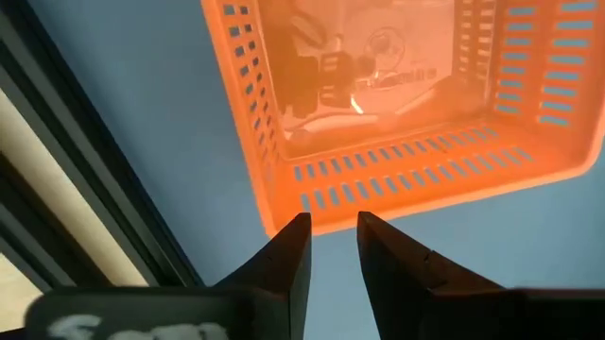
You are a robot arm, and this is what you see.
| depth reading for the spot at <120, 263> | 7.7 in |
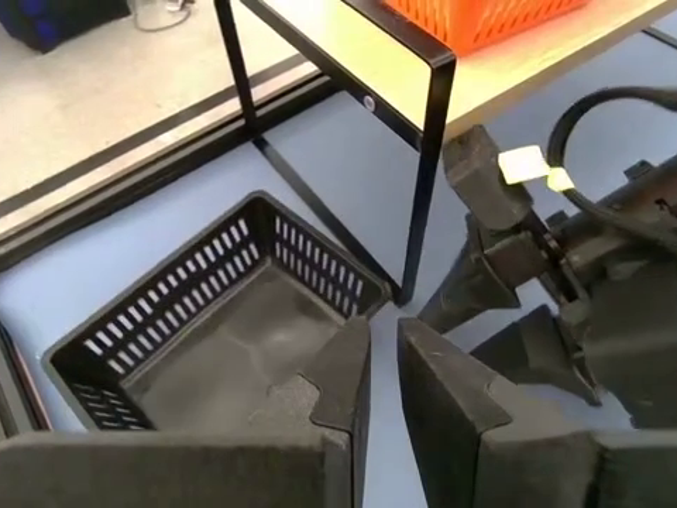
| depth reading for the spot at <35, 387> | 10.9 in |
